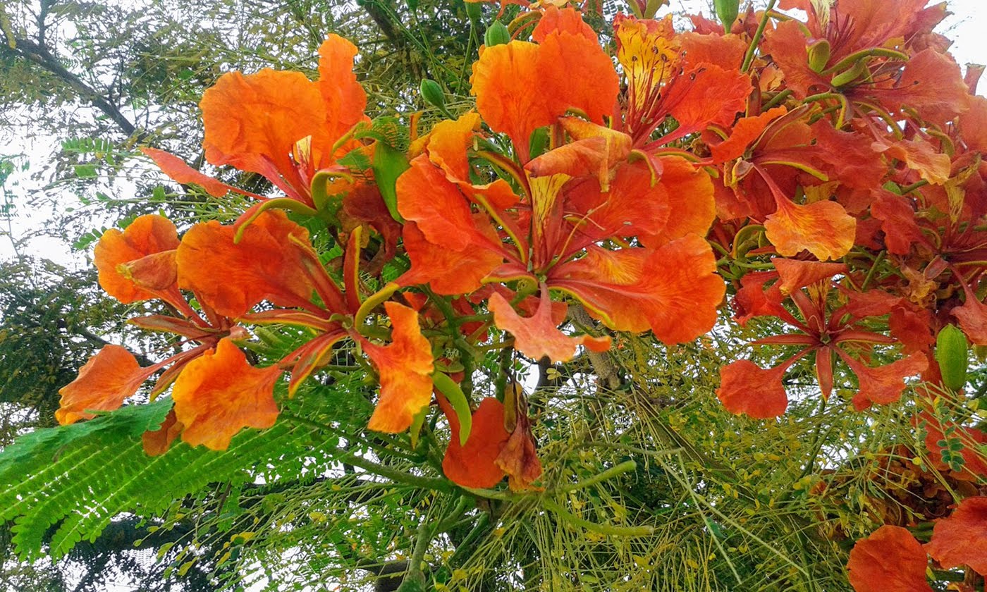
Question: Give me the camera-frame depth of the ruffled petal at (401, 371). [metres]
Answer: Approx. 0.362 metres.

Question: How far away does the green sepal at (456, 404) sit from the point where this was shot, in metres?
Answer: Approx. 0.382 metres.

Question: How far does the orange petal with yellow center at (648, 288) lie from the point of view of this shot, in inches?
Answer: Approx. 15.8 inches.

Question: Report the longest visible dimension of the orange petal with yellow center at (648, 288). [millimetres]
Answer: Approx. 66 millimetres.

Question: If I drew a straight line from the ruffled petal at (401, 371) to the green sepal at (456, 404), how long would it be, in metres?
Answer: Approx. 0.030 metres.

